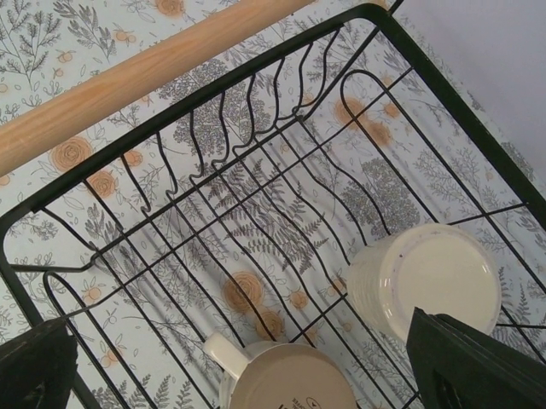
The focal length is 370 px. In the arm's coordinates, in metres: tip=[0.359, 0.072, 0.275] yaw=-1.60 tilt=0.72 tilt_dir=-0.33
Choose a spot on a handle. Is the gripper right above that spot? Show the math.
Handle: pixel (0, 151)
Going straight down, the gripper lands at: (184, 310)
Offset right in the image ≈ -0.093 m
Offset up in the image ≈ 0.070 m
Image right, in the arm's axes = (cos(yaw), sin(yaw)) = (cos(-1.60), sin(-1.60)) = (-0.029, -1.000)
Image up, in the arm's axes = (-sin(yaw), cos(yaw)) = (1.000, -0.029)
Move = offset right · image right + offset up · image up = -0.093 · (-0.029, -1.000) + 0.070 · (1.000, -0.029) = (0.073, 0.091) m
Goal = tip + move = (0.359, 0.072) + (0.073, 0.091) = (0.432, 0.163) m
Length of the move = √(0.073² + 0.091²) = 0.117 m
Lined up (within 0.02 m)? 0.117 ≥ 0.02, so no
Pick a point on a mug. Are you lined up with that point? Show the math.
Mug: pixel (425, 268)
Going straight down, the gripper lands at: (184, 310)
Offset right in the image ≈ 0.174 m
Offset up in the image ≈ 0.031 m
Image right, in the arm's axes = (cos(yaw), sin(yaw)) = (cos(-1.60), sin(-1.60)) = (-0.029, -1.000)
Image up, in the arm's axes = (-sin(yaw), cos(yaw)) = (1.000, -0.029)
Move = offset right · image right + offset up · image up = 0.174 · (-0.029, -1.000) + 0.031 · (1.000, -0.029) = (0.026, -0.175) m
Goal = tip + move = (0.359, 0.072) + (0.026, -0.175) = (0.385, -0.103) m
Length of the move = √(0.026² + (-0.175)²) = 0.177 m
Lined up (within 0.02 m)? 0.177 ≥ 0.02, so no
